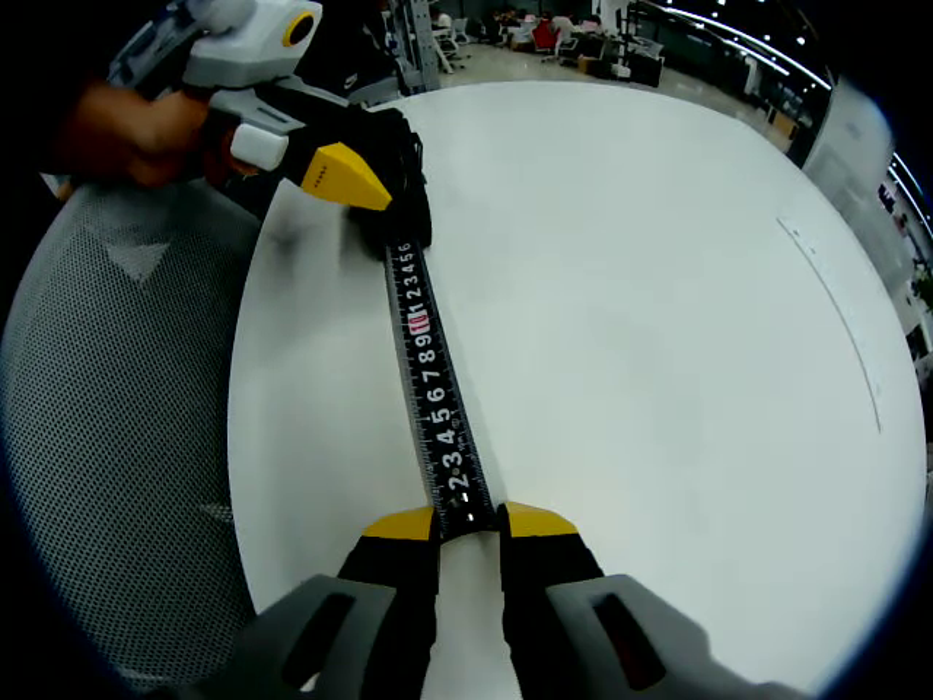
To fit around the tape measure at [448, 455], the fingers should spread 0.9 in.
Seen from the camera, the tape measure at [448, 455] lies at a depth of 4.9 in.
